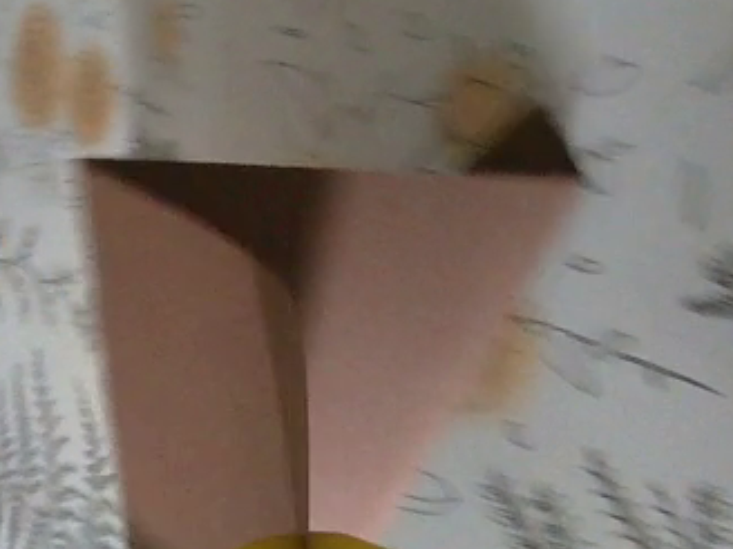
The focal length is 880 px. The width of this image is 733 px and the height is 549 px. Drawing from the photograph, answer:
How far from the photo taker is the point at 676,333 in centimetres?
12.3

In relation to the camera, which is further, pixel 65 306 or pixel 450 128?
pixel 65 306

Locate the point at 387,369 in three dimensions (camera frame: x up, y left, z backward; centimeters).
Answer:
(-1.5, -0.3, -14.5)

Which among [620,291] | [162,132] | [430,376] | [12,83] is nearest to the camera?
[620,291]

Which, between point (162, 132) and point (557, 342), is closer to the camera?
point (557, 342)

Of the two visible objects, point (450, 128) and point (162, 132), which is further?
point (162, 132)

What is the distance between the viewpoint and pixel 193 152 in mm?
208

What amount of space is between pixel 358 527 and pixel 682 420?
65mm

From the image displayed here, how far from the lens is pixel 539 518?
0.141 m

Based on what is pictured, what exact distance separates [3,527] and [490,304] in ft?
0.795

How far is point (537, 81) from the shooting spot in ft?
0.449

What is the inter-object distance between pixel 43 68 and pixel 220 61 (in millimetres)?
100

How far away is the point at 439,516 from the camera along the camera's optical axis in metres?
0.156

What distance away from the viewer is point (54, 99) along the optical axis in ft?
0.867

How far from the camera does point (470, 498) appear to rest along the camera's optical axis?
0.151 m

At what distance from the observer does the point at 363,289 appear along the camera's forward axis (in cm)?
13.5

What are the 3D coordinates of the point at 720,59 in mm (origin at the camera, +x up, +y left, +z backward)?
(28, -46, -117)

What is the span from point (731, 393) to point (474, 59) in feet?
0.214

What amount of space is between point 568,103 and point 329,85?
5.5 centimetres

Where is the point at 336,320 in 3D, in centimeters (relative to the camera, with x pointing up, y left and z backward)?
(-0.7, 0.5, -13.6)

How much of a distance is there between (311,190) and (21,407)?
208 mm

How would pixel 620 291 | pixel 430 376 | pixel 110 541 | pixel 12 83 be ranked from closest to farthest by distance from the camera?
pixel 620 291 → pixel 430 376 → pixel 110 541 → pixel 12 83

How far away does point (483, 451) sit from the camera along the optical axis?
0.148 m
